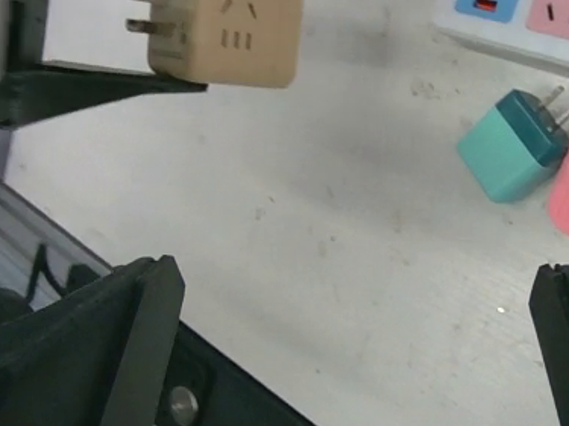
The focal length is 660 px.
Input: I'd like to know which is nearer the camera: the spot at pixel 76,322 or the spot at pixel 220,2. Answer in JSON.
Output: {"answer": "spot at pixel 76,322"}
Input: Determine whether the spot at pixel 404,425 or the spot at pixel 222,35 is closer to the camera. Answer in JSON.
Output: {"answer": "spot at pixel 222,35"}
Input: What's the range from the camera to the spot at pixel 527,267, in cm? Answer in JSON.
Output: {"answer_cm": 33.3}
Input: what depth is the spot at pixel 463,366 at
In cm, please. Answer in JSON.
Output: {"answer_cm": 35.9}
